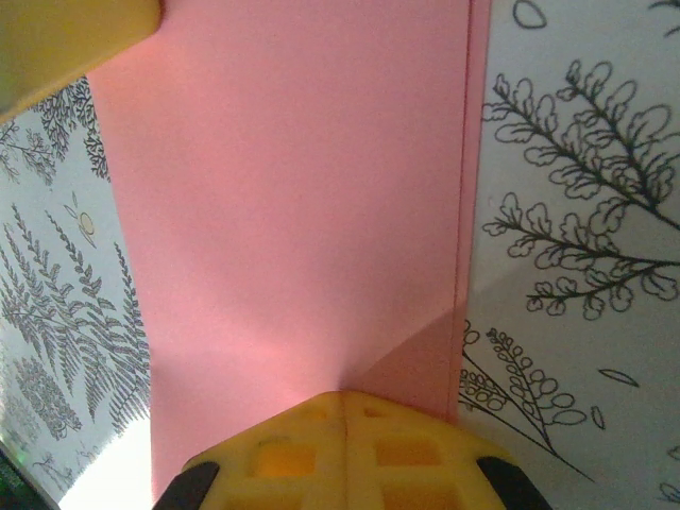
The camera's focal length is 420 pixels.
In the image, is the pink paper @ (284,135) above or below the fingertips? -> above
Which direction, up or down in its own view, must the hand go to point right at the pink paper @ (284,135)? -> up
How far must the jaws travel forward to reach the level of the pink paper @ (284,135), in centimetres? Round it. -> around 1 centimetre
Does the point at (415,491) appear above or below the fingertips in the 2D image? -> below
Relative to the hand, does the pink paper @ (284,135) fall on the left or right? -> left
